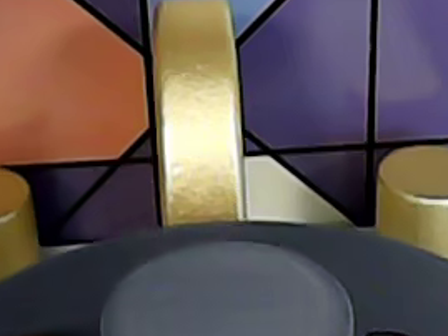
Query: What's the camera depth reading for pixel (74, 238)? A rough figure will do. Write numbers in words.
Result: thirty-one centimetres
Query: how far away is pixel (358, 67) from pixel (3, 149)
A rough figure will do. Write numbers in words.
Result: ten centimetres
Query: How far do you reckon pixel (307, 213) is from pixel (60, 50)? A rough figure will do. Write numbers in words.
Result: nine centimetres
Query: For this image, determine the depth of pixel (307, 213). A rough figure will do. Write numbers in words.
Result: thirty-two centimetres
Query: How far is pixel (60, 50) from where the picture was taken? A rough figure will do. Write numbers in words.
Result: twenty-eight centimetres
